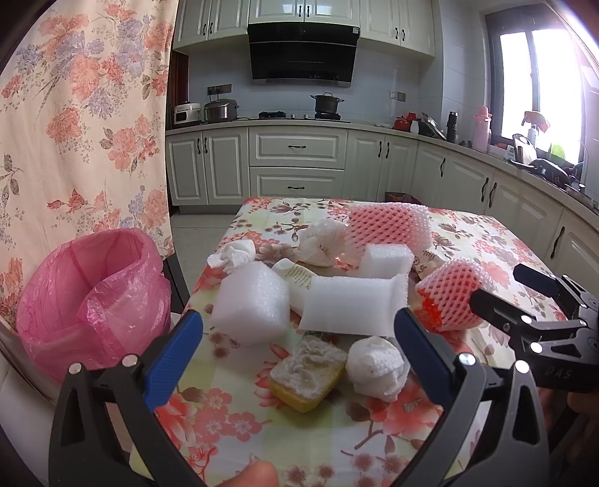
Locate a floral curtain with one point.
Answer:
(75,131)

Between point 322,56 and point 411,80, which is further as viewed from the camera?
point 411,80

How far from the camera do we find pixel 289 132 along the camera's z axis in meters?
1.57

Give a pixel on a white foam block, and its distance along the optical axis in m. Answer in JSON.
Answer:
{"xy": [251, 299], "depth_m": 0.194}

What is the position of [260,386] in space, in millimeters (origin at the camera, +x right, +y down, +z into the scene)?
(-36, 131, 187)

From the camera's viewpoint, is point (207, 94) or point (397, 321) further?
point (207, 94)

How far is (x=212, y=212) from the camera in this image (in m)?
1.93

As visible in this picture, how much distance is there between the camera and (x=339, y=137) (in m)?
1.57

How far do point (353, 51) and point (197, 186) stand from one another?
1810mm

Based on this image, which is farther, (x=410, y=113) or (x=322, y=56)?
(x=410, y=113)

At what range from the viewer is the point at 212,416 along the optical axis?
15.4 centimetres

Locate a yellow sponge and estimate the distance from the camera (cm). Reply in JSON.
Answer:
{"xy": [307, 371], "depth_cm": 17.3}

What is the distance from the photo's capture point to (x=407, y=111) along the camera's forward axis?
1.85 m

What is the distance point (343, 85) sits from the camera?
176.1 cm

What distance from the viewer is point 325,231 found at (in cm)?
31.5

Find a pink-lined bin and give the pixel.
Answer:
(90,299)

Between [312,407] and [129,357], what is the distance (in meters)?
0.15

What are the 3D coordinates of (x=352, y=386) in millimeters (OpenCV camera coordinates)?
(51, 133, 187)

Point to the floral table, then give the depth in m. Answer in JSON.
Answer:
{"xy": [232, 423], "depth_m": 0.152}

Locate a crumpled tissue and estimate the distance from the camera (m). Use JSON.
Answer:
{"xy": [376, 365], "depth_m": 0.140}

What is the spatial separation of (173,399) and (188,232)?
172.2 centimetres

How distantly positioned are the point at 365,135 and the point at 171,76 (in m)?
1.97

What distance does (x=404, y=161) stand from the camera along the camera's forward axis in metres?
1.62
